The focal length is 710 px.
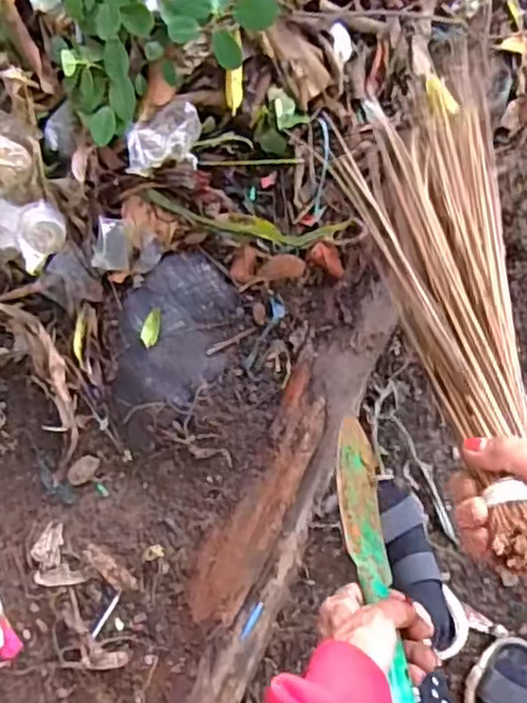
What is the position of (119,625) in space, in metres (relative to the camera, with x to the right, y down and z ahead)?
(-0.197, 0.375, 0.947)

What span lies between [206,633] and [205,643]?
1.4 cm

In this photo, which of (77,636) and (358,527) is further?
(77,636)

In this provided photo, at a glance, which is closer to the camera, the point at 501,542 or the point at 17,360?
the point at 501,542

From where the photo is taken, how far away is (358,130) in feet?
2.945

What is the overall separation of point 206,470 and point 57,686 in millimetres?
371

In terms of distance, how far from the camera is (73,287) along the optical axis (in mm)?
996

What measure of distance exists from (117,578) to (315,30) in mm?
755

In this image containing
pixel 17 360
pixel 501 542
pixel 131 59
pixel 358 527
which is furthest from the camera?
pixel 17 360

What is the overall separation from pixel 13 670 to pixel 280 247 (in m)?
0.696

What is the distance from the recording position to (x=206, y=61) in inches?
34.71

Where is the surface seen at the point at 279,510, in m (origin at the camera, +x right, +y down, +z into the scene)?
(0.020, 0.207, 0.916)

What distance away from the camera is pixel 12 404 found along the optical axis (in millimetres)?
1061

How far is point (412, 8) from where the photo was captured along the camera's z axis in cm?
90.3

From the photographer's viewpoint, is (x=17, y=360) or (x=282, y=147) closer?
(x=282, y=147)

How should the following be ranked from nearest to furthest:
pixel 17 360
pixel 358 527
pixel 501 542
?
1. pixel 501 542
2. pixel 358 527
3. pixel 17 360

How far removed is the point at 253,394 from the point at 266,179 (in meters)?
0.286

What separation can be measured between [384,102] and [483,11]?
16.9 cm

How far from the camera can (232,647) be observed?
36.26 inches

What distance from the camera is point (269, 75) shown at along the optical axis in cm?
89.5

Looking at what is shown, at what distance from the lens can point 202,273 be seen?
931mm

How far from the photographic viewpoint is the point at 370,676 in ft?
1.303

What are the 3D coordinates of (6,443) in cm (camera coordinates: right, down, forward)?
(-40.2, 14.3, 108.0)
